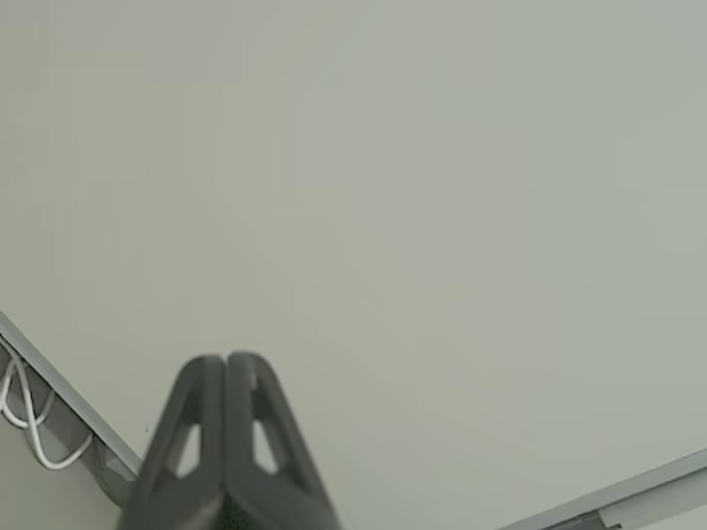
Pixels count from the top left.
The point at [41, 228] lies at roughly 70.8 cm from the camera.
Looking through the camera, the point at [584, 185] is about 71.1 cm away.
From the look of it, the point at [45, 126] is 66.4 cm from the camera.
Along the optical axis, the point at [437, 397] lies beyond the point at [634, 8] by 16.3 cm.
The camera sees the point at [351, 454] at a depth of 84.2 cm.
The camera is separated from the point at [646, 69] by 66.8 cm.
